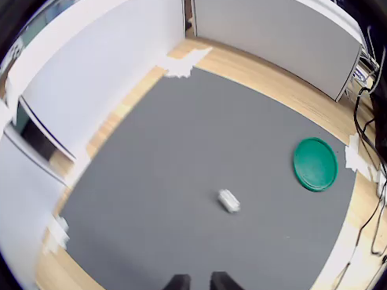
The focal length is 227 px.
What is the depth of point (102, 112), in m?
0.32
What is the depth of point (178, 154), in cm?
30.3
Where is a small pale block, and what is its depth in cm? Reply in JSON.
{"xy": [229, 199], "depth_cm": 25.3}
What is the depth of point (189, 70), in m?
0.38
